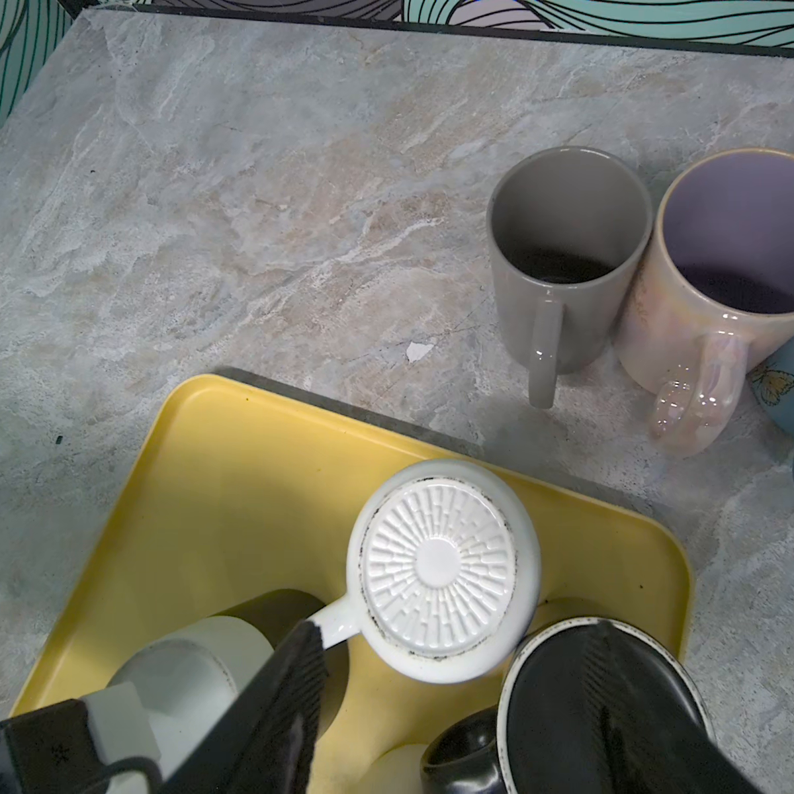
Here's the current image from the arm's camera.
**To pass between the plain white mug at [188, 666] and the black mug at [539, 729] without going around either, which side of the plain white mug at [188, 666] should the fingers skim past, right or left?**
Right

**When the black mug at [539, 729] is spotted before the plain white mug at [188, 666] during a straight side-to-side glance across the photo, toward which side, left or right, is the glance moving?**
Left

**For someone looking through this camera's viewfinder, is the yellow tray at [221, 481] on their left or right?**
Left

**Is the yellow tray at [221, 481] closer to the left or right edge of the photo?**
Left

